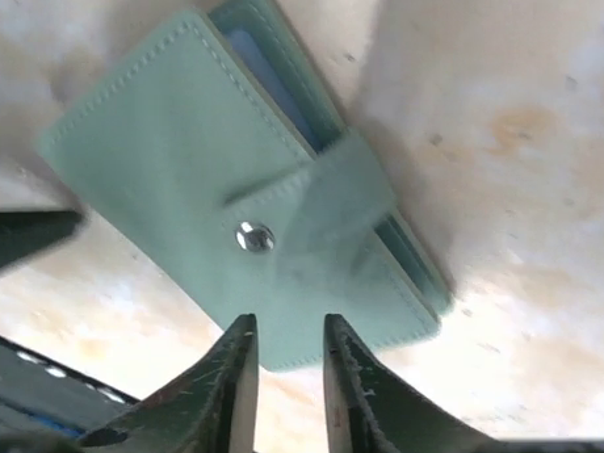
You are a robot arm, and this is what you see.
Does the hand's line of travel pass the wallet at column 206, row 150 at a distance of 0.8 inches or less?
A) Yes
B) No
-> B)
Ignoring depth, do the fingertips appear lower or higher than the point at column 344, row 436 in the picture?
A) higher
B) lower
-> A)
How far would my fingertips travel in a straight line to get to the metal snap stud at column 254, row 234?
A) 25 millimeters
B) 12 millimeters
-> A)
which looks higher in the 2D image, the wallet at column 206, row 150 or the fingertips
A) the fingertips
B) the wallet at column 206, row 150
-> B)
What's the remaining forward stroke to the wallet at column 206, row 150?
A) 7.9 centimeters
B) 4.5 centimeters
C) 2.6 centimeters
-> C)
